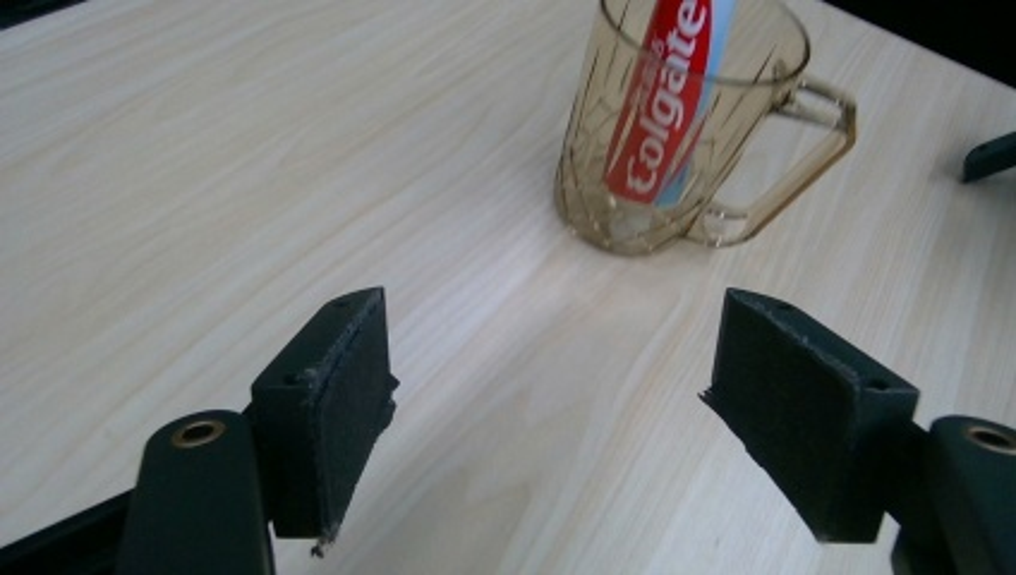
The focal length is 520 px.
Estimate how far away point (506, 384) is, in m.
0.209
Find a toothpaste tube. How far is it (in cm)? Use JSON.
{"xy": [674, 32], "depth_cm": 18.5}
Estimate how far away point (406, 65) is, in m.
0.308
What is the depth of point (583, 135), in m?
0.221
